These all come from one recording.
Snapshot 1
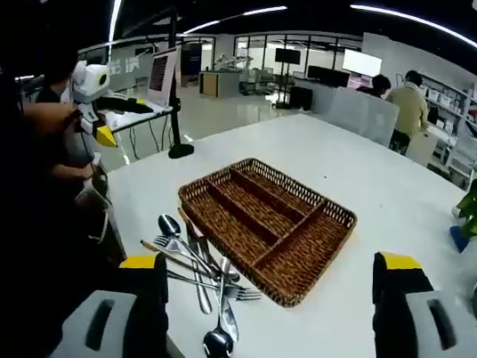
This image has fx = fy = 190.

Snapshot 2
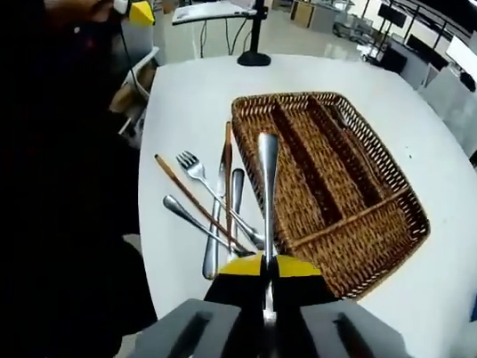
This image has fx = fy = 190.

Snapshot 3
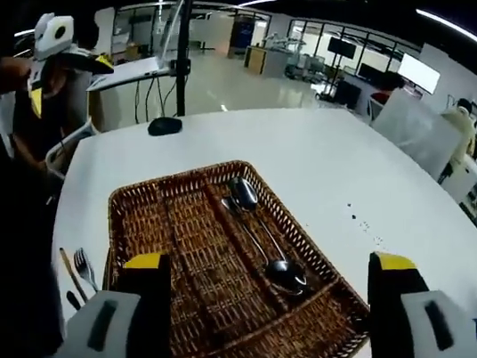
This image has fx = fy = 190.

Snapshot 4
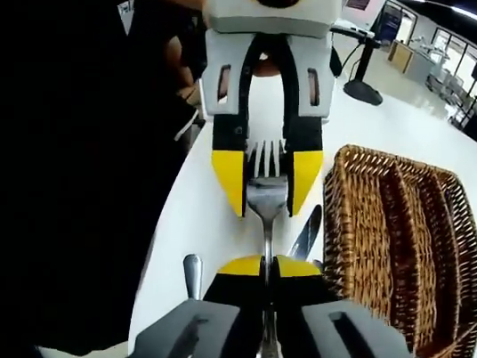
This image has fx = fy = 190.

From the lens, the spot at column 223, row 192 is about 8.5 inches away.
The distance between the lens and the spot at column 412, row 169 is 6.8 inches.
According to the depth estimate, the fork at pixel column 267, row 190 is 4.9 inches from the camera.
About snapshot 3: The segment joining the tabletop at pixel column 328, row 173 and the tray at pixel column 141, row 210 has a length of 16.4 inches.
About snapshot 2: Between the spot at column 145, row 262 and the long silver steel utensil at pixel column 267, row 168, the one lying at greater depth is the spot at column 145, row 262.
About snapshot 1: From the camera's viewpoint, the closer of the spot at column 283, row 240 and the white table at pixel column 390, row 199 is the spot at column 283, row 240.
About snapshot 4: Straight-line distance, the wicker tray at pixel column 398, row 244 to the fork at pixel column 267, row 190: 6.4 inches.
